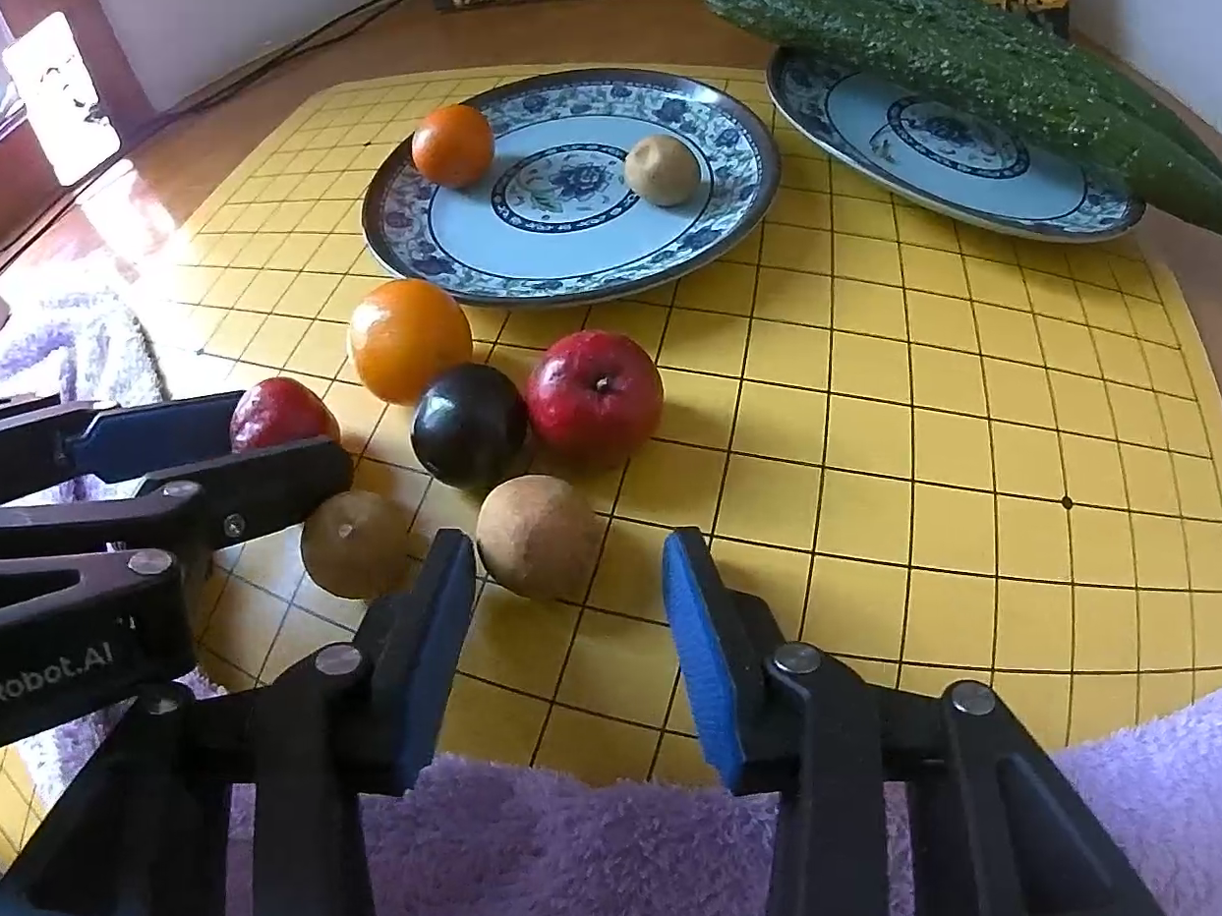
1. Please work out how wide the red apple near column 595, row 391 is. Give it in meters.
0.029
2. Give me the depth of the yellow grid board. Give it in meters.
0.132
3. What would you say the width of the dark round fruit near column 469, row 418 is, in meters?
0.026
